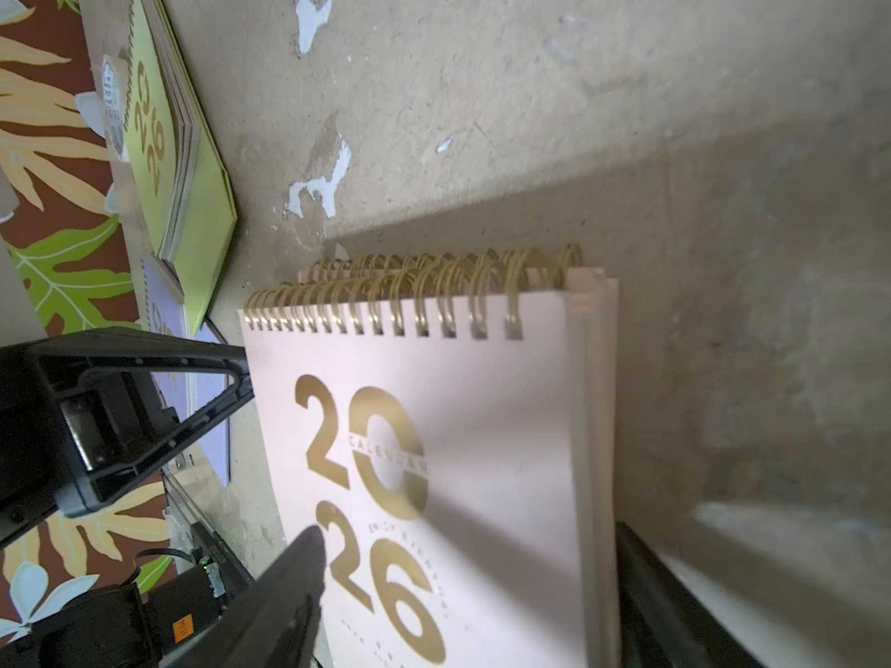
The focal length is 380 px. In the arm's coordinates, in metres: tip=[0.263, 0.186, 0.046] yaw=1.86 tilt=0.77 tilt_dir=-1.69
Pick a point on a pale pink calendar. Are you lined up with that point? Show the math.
Pale pink calendar: at (450, 440)
Going straight down, the gripper lands at: (463, 546)
Gap right in the image ≈ 0.000 m
Gap up in the image ≈ 0.028 m
Image right, in the arm's axes = (cos(yaw), sin(yaw)) = (cos(1.86), sin(1.86)) = (-0.285, 0.958)
Image up, in the arm's axes = (-sin(yaw), cos(yaw)) = (-0.958, -0.285)
Move = gap right * image right + gap up * image up = 0.000 * (-0.285, 0.958) + 0.028 * (-0.958, -0.285) = (-0.027, -0.008) m
Goal = tip + move = (0.263, 0.186) + (-0.027, -0.008) = (0.236, 0.178) m
Distance to move = sqrt((-0.027)^2 + (-0.008)^2) = 0.028 m
Lined up (within 0.02 m)? 0.028 >= 0.02, so no
